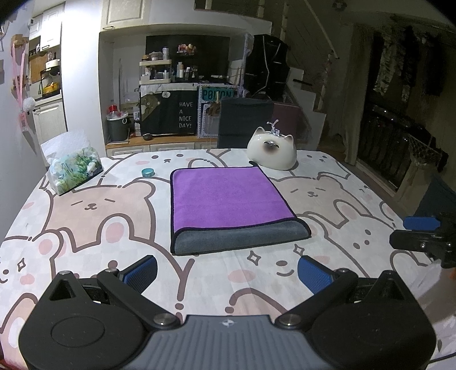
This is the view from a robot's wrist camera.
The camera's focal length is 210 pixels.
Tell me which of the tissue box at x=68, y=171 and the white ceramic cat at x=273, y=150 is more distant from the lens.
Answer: The white ceramic cat.
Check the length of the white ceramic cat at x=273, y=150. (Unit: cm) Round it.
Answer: 17 centimetres.
